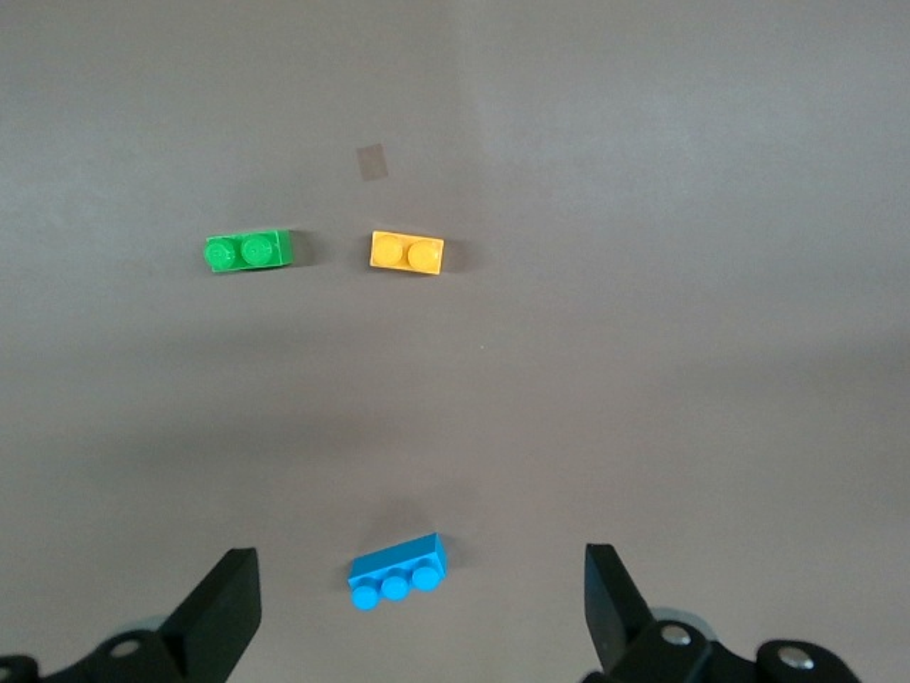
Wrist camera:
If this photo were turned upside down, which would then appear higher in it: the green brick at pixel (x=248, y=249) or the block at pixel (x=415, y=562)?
the block
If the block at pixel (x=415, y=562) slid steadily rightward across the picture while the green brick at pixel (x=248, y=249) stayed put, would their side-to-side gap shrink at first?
no
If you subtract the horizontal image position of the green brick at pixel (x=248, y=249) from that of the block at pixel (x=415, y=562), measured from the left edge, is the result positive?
yes
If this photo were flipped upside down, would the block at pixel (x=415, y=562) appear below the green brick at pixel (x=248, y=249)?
no
